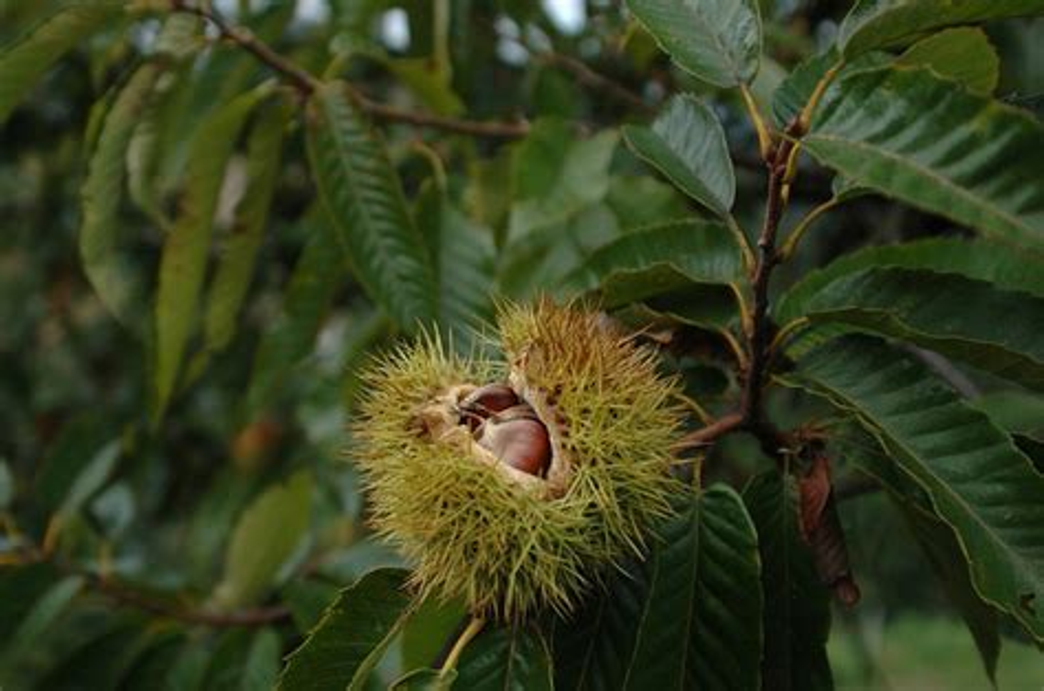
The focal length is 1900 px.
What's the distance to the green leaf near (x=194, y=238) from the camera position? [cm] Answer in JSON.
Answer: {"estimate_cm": 76.4}
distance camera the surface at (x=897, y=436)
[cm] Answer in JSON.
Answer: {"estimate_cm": 54.5}
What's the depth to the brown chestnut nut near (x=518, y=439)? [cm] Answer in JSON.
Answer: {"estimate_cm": 54.3}
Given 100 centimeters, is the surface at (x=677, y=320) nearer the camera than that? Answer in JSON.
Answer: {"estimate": true}
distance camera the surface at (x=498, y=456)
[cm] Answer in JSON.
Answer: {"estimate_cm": 54.2}
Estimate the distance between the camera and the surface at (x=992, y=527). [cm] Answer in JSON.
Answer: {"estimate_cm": 52.7}
